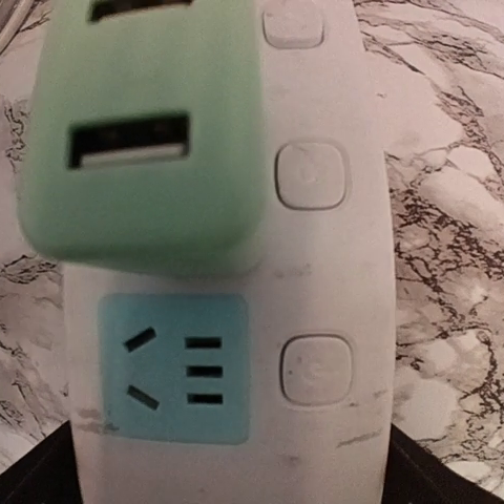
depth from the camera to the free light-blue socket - 7 cm
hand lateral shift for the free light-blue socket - left 1 cm
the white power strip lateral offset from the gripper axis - right 2 cm
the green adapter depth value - 4 cm
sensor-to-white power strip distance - 7 cm
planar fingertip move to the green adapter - left 1 cm, then up 8 cm
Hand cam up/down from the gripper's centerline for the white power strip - up
